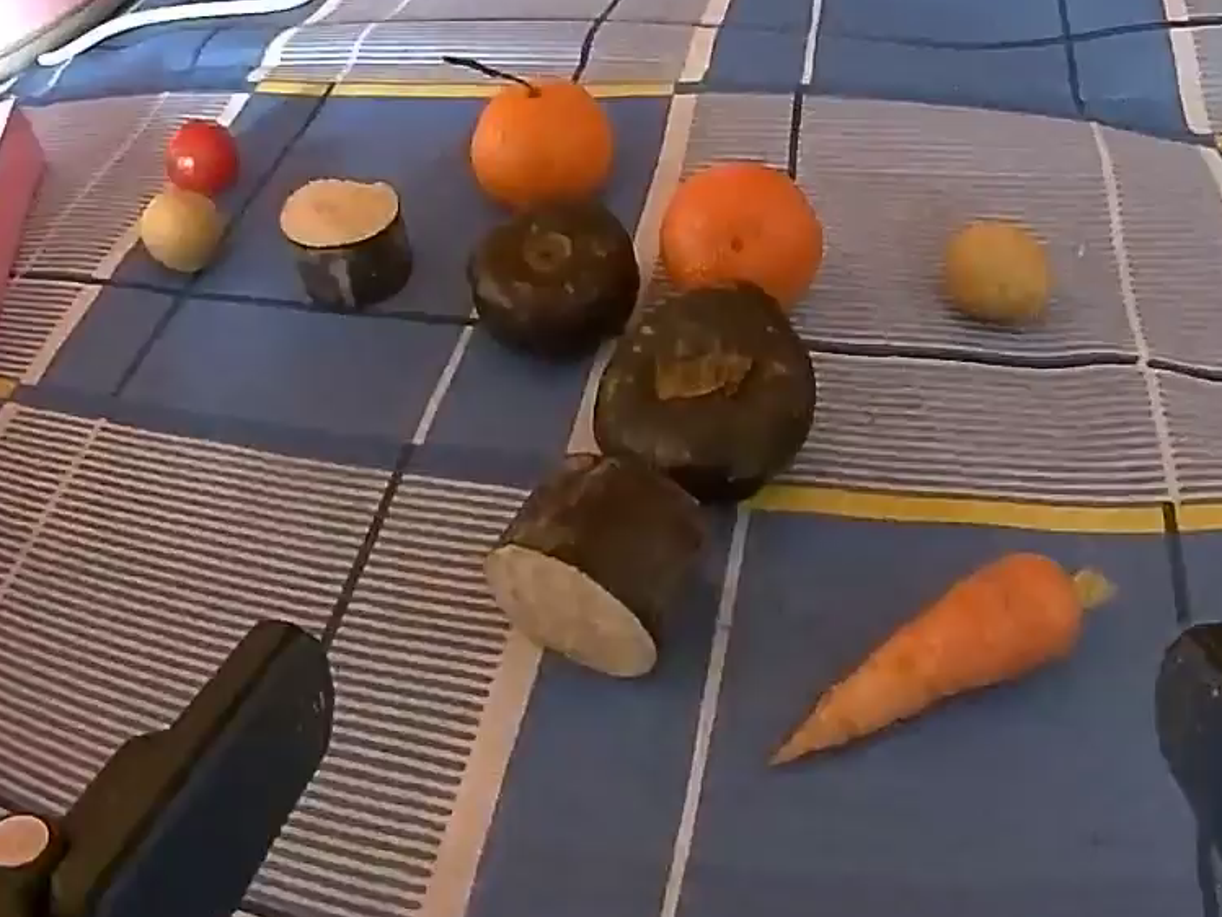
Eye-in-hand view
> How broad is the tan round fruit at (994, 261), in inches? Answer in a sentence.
The real width of the tan round fruit at (994, 261) is roughly 1.0 in.
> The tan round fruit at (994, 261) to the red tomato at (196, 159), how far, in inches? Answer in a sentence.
distance from the tan round fruit at (994, 261) to the red tomato at (196, 159) is roughly 9.5 in
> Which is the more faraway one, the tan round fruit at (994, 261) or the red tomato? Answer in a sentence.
Of the tan round fruit at (994, 261) and the red tomato, the camera is farther from the red tomato.
